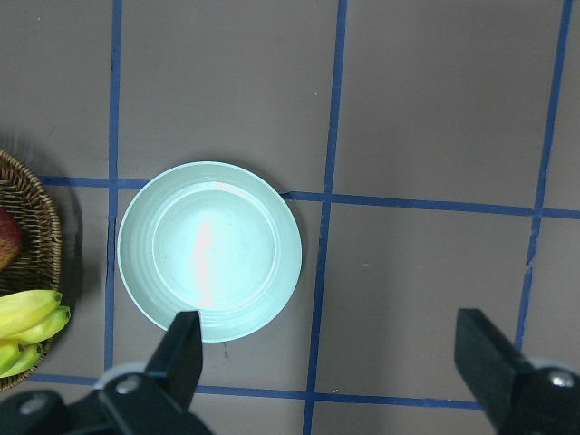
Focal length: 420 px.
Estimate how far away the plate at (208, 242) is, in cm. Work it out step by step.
Physical size ~ 19.9 cm
Edge pixels: (122, 224), (298, 277)
Apparent size = sqrt((298 - 122)**2 + (277 - 224)**2) = 184 px
Depth = focal length * physical size / apparent size = 420 * 19.9 / 184 = 45.4 cm
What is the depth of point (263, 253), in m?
0.477
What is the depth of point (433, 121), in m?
0.468
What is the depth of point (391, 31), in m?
0.456
